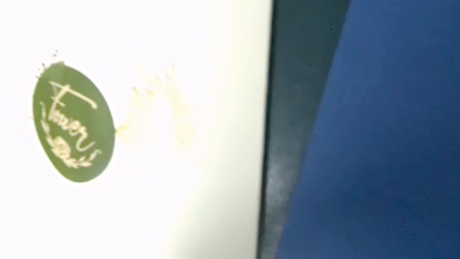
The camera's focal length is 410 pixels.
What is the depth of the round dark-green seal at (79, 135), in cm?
10.4
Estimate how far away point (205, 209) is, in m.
0.101
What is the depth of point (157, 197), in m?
0.106
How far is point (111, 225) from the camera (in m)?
0.117
